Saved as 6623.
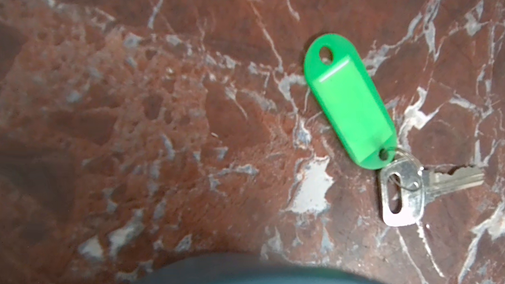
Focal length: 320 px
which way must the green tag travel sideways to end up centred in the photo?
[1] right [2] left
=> 2
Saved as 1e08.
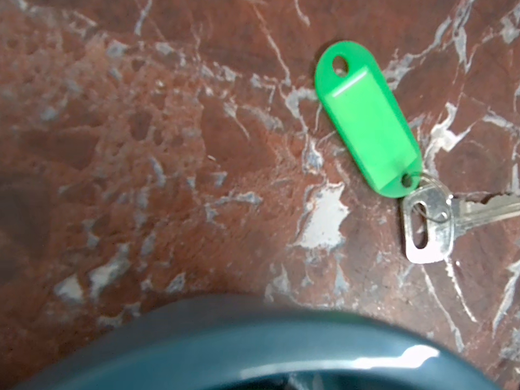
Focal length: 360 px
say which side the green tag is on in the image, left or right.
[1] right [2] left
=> 1
